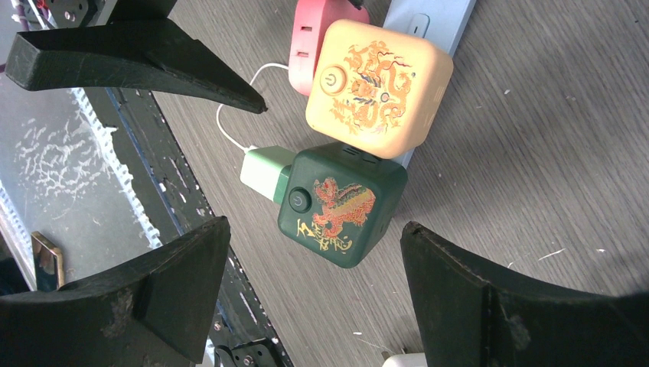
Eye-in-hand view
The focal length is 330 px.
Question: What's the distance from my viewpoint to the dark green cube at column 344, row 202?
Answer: 0.18m

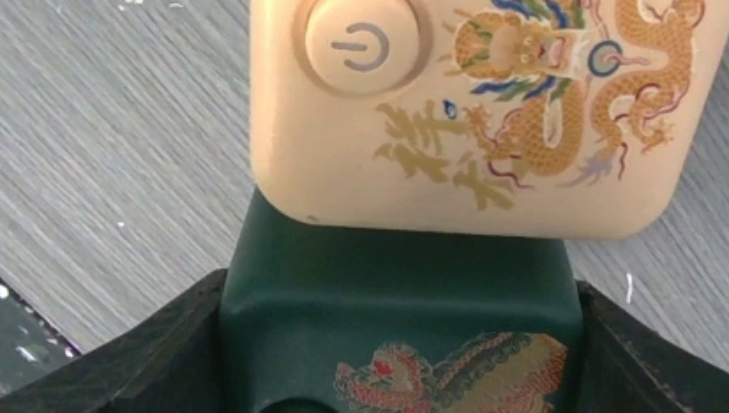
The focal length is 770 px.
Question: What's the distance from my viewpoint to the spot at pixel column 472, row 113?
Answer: 0.10m

